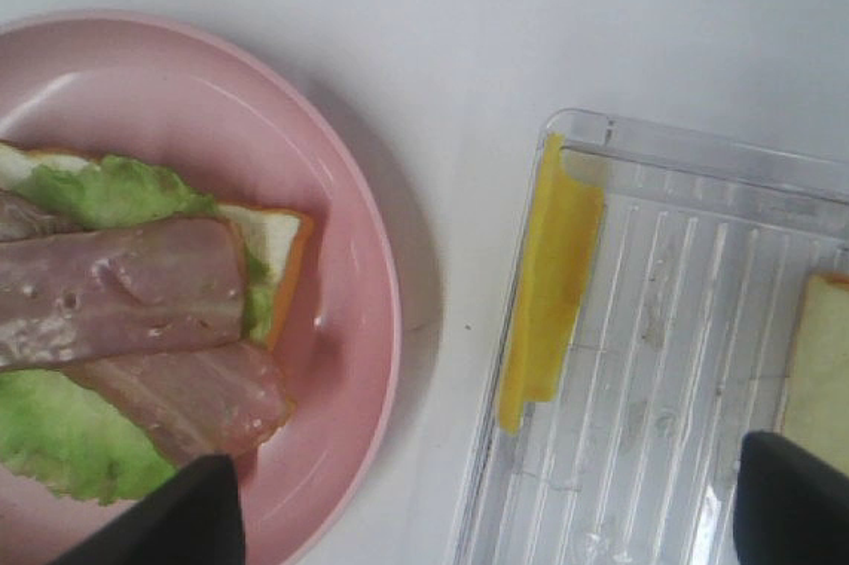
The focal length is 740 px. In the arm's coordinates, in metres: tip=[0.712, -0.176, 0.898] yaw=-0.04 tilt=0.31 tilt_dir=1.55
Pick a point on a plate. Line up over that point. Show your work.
Plate: pixel (156, 91)
Spot straight below the gripper: (469, 363)
Error right in the image ≈ -0.111 m
Error up in the image ≈ 0.097 m
Image right, in the arm's axes = (cos(yaw), sin(yaw)) = (cos(-0.04), sin(-0.04)) = (0.999, -0.040)
Image up, in the arm's axes = (-sin(yaw), cos(yaw)) = (0.040, 0.999)
Move = error right × image right + error up × image up = -0.111 × (0.999, -0.040) + 0.097 × (0.040, 0.999) = (-0.107, 0.101) m
Target = tip + move = (0.712, -0.176) + (-0.107, 0.101) = (0.605, -0.075) m
Distance to move = √((-0.107)² + 0.101²) = 0.147 m
Lined up before the move (within 0.02 m)? 0.147 ≥ 0.02, so no
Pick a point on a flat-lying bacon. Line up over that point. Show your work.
Flat-lying bacon: pixel (156, 286)
Spot straight below the gripper: (469, 363)
Error right in the image ≈ -0.101 m
Error up in the image ≈ 0.029 m
Image right, in the arm's axes = (cos(yaw), sin(yaw)) = (cos(-0.04), sin(-0.04)) = (0.999, -0.040)
Image up, in the arm's axes = (-sin(yaw), cos(yaw)) = (0.040, 0.999)
Move = error right × image right + error up × image up = -0.101 × (0.999, -0.040) + 0.029 × (0.040, 0.999) = (-0.100, 0.033) m
Target = tip + move = (0.712, -0.176) + (-0.100, 0.033) = (0.612, -0.143) m
Distance to move = √((-0.100)² + 0.033²) = 0.105 m
Lined up before the move (within 0.02 m)? 0.105 ≥ 0.02, so no
